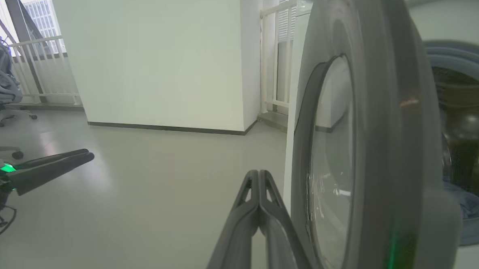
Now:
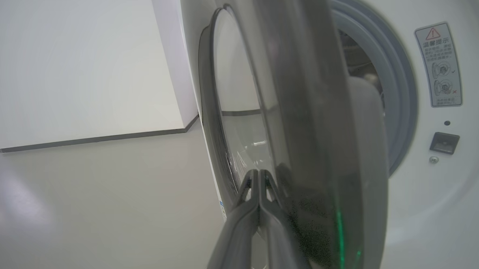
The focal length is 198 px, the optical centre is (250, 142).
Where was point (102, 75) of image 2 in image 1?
[184, 73]
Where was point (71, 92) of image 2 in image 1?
[156, 84]
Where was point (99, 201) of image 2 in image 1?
[167, 184]
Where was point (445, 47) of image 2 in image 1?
out of view
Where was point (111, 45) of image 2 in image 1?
[197, 48]
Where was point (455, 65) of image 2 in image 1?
out of view
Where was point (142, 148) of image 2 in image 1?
[204, 144]
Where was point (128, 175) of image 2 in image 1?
[192, 166]
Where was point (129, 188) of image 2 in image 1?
[193, 179]
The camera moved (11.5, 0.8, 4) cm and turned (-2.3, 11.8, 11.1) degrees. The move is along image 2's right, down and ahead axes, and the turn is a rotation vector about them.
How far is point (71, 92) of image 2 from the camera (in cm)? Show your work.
Same point in image 1: (156, 84)
Lens distortion: too large to triangulate
Depth by eye ≈ 147.3 cm
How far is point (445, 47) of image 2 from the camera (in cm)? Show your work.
Same point in image 1: out of view, so can't triangulate
Depth by eye ≈ 17.3 cm
